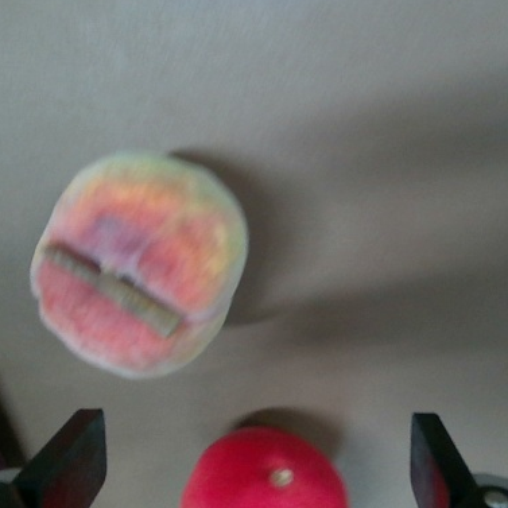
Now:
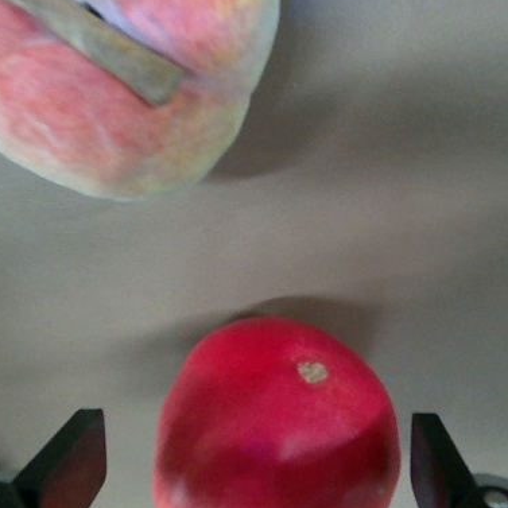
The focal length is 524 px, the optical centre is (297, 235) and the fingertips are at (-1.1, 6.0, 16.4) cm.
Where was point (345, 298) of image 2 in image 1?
[318, 407]
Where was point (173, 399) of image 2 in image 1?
[186, 494]
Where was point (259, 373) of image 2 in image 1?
[243, 479]
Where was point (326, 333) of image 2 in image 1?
[300, 439]
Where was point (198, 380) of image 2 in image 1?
[202, 483]
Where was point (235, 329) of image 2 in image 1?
[229, 442]
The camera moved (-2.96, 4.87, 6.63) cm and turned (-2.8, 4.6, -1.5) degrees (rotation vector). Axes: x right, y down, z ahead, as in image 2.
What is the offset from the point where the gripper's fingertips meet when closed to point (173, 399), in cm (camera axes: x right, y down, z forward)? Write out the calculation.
In image 1: (186, 494)
Lens distortion: small
With the camera's turn undone = (186, 494) rotated by (2.8, -4.6, 1.5) degrees = (138, 464)
Parallax in y = 464 − 399 = 65 px
Pixels from centre = 464 − 235 = 229 px
Depth = (focal length × move down − pixels from centre × move ahead) / parallax = (524 × 4.87 − 229 × 6.63) / 65 = (2551.88 − 1518.27) / 65 = 1033.61 / 65 = 15.9 cm
Right of the camera = (x − centre x) × depth / focal length = (173 − 297) × 15.9 / 524 = -3.8 cm
Down from the camera = (y − centre y) × depth / focal length = (399 − 235) × 15.9 / 524 = 5.0 cm
From the fingertips = (right, down, depth) − fingertips = (-3.8, 5.0, 15.9) − (-1.1, 6.0, 16.4) = (-2.7, -1.0, -0.5) cm
Is that point where the fingertips would close? maybe
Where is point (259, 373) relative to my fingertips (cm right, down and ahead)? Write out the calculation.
In image 1: (243, 479)
Lens distortion: small
With the camera's turn undone = (243, 479) rotated by (2.8, -4.6, 1.5) degrees = (196, 449)
Parallax in y = 449 − 373 = 76 px
Pixels from centre = 449 − 235 = 214 px
Depth = (focal length × move down − pixels from centre × move ahead) / parallax = (524 × 4.87 − 214 × 6.63) / 76 = (2551.88 − 1418.82) / 76 = 1133.06 / 76 = 14.9 cm
Right of the camera = (x − centre x) × depth / focal length = (259 − 297) × 14.9 / 524 = -1.1 cm
Down from the camera = (y − centre y) × depth / focal length = (373 − 235) × 14.9 / 524 = 3.9 cm
From the fingertips = (right, down, depth) − fingertips = (-1.1, 3.9, 14.9) − (-1.1, 6.0, 16.4) = (0.0, -2.1, -1.5) cm
Is that point where the fingertips would close? no
